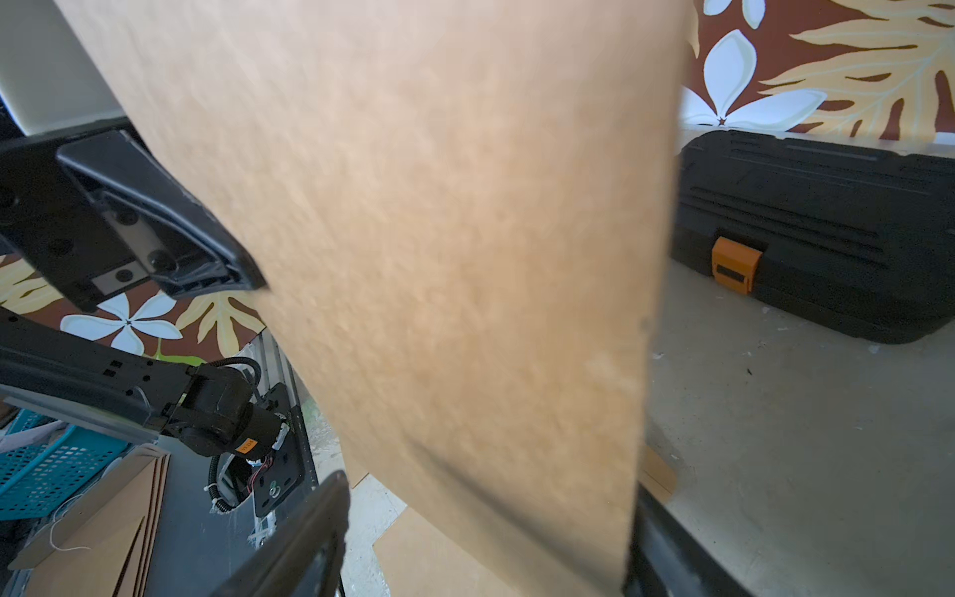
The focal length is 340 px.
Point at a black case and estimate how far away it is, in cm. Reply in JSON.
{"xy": [847, 214], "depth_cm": 27.1}
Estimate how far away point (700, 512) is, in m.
0.26
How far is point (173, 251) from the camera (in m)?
0.15
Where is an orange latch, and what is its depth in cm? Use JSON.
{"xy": [734, 257], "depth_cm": 30.6}
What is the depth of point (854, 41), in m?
0.35
